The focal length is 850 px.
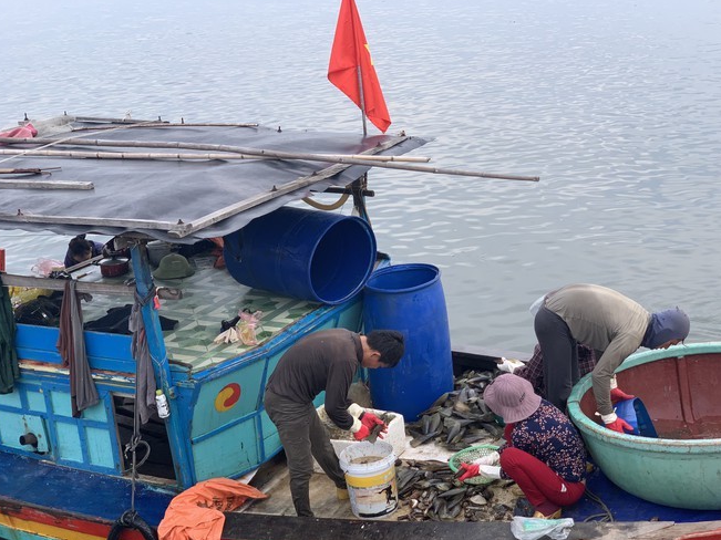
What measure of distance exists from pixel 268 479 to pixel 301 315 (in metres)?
1.27

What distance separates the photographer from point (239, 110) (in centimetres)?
2724

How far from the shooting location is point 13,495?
21.0 feet

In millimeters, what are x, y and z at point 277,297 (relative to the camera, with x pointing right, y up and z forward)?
(-684, -223, 6967)

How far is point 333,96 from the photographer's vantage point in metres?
28.7

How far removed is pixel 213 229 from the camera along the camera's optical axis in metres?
5.29

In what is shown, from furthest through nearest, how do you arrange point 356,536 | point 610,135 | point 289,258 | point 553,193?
point 610,135 → point 553,193 → point 289,258 → point 356,536

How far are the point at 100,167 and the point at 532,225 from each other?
1105cm

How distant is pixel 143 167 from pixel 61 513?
267 cm

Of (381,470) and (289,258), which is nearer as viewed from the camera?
(381,470)

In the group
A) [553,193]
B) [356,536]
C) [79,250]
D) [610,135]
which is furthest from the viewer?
[610,135]

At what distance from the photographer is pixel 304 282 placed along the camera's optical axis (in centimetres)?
656

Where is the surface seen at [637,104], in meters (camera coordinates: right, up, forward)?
(7.98, 4.77, 24.43)

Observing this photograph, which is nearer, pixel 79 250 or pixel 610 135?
pixel 79 250

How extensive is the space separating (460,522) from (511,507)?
0.67 m

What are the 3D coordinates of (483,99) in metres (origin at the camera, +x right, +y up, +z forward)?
(3.86, 5.37, 26.58)

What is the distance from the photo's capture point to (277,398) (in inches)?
215

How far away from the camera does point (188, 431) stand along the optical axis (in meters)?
5.78

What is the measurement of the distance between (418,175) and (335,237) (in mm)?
12810

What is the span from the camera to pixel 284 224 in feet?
22.0

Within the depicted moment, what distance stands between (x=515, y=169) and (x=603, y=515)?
14.5 meters

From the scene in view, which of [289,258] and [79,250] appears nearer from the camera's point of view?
[289,258]

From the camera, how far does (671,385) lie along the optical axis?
6439 millimetres
